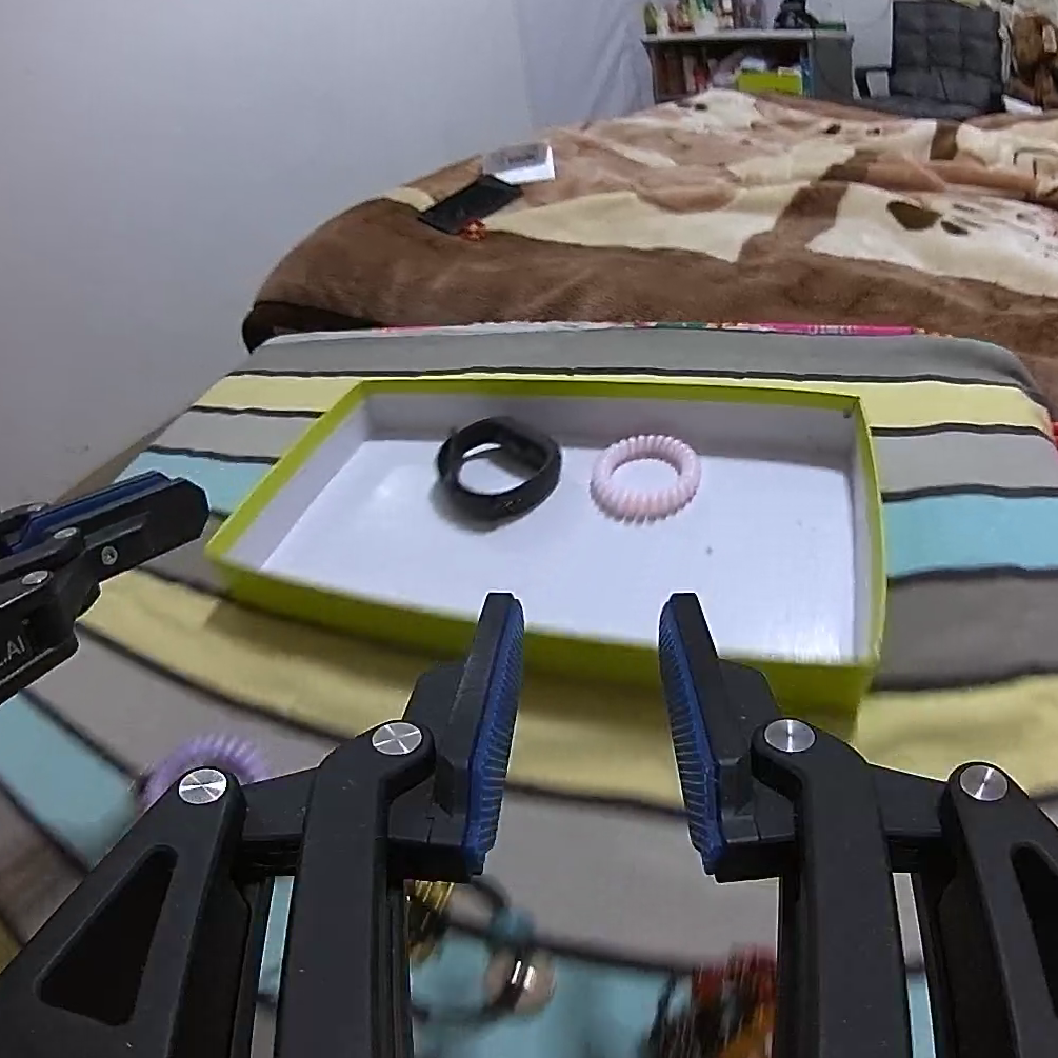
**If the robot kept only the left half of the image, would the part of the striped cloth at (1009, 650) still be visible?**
No.

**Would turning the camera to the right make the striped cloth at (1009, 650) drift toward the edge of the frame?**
No.

